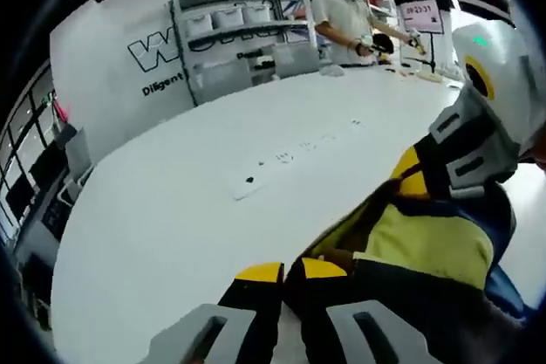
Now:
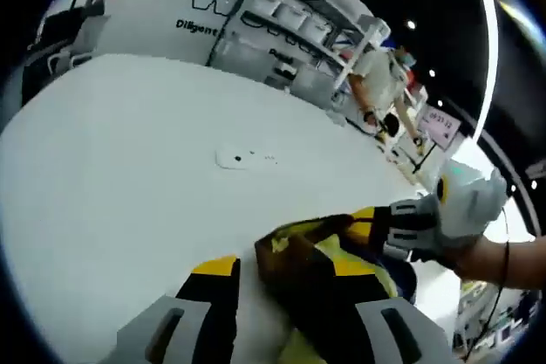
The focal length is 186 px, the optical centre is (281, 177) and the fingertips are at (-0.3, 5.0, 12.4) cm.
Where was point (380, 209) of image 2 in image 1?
[422, 145]
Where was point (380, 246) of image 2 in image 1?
[447, 195]
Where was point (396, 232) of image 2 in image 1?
[456, 166]
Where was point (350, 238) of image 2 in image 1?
[409, 198]
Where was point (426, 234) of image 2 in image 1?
[493, 147]
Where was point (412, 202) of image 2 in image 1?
[452, 109]
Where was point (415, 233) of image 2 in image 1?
[479, 154]
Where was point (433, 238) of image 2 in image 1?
[504, 150]
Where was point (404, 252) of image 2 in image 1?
[479, 188]
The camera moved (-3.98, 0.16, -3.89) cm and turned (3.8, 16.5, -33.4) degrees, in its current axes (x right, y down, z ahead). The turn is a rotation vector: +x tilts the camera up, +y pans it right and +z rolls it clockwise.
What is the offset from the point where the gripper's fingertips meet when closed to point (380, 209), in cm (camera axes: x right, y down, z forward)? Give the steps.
Same point in image 1: (422, 145)
Lens distortion: too large to triangulate
Depth ≈ 20.0 cm
Right of the camera ≈ 12.0 cm
Down from the camera ≈ 3.9 cm
Offset = (right, down, depth) - fingertips = (12.0, 3.9, 20.0) - (-0.3, 5.0, 12.4) = (12.3, -1.1, 7.6) cm
Between the fingers? no
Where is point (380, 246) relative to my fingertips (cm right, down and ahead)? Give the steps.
Same point in image 1: (447, 195)
Lens distortion: too large to triangulate
Depth ≈ 16.8 cm
Right of the camera ≈ 10.6 cm
Down from the camera ≈ 7.4 cm
Offset = (right, down, depth) - fingertips = (10.6, 7.4, 16.8) - (-0.3, 5.0, 12.4) = (10.9, 2.4, 4.4) cm
Between the fingers? no
